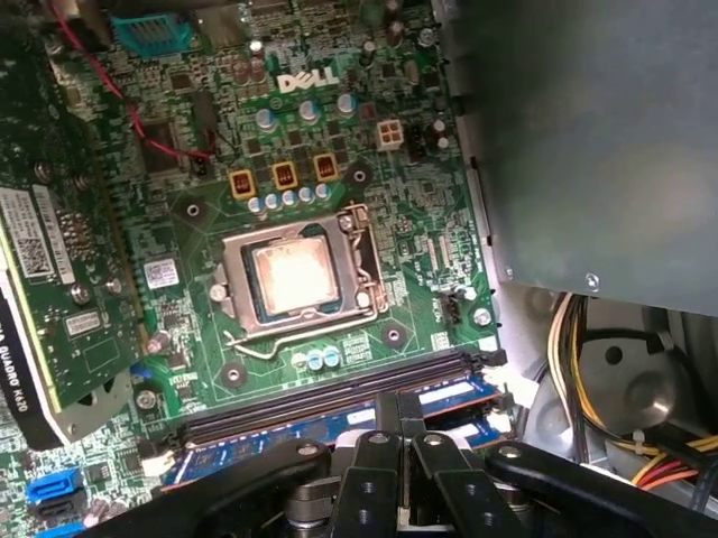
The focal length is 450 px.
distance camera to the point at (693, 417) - 23.8 cm
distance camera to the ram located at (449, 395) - 18.4 cm
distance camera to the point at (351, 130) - 19.9 cm
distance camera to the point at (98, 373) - 14.5 cm
